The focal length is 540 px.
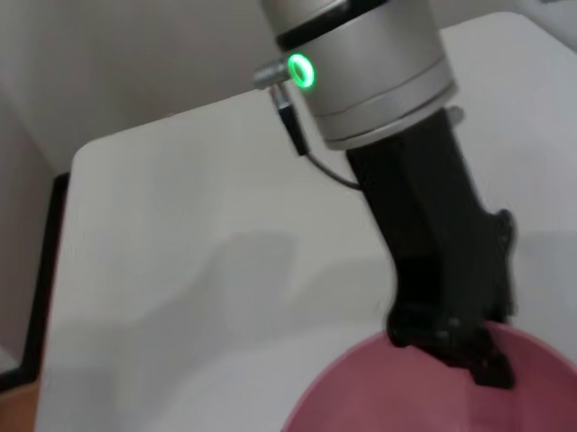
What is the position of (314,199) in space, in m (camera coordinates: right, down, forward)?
(0.019, -0.018, 0.536)

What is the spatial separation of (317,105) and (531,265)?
10.31 inches

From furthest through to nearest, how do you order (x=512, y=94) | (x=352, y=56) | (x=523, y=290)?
(x=512, y=94) → (x=523, y=290) → (x=352, y=56)

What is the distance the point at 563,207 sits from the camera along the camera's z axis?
1.465 ft

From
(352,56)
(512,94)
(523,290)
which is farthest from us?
(512,94)

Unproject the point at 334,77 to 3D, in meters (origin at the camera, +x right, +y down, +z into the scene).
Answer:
(0.016, -0.057, 0.221)

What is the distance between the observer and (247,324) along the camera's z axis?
1.500 ft

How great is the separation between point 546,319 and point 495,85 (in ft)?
0.953

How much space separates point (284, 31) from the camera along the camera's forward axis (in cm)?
22.6

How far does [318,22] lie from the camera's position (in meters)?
0.214

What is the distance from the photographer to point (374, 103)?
220 mm

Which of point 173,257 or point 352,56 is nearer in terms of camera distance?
point 352,56

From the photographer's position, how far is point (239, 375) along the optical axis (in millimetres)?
427

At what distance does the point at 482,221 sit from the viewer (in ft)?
0.818

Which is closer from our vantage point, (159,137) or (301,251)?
(301,251)

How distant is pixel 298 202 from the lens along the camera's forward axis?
1.772 feet

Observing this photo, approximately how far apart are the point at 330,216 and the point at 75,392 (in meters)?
0.267

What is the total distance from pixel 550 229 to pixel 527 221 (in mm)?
18

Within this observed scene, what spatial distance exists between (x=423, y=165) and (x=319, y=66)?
0.194 feet

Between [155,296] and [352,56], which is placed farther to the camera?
[155,296]

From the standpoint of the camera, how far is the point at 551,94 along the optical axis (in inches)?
21.54

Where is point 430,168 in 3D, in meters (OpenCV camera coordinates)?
(0.057, -0.020, 0.230)
